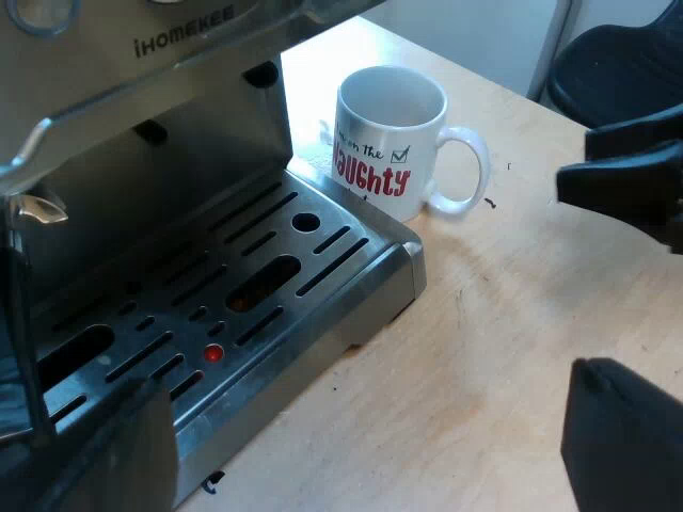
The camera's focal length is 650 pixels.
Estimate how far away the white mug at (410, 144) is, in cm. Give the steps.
Real size ~ 11.0 cm
Opposite edges: (333, 139), (485, 149)
Size in the image = sqrt((485 - 333)**2 + (149 - 139)**2) = 152 px
Depth = focal length * real size / size in the image = 650 * 11.0 / 152 = 47.0 cm
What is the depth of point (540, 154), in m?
0.592
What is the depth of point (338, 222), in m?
0.424
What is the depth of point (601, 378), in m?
0.105
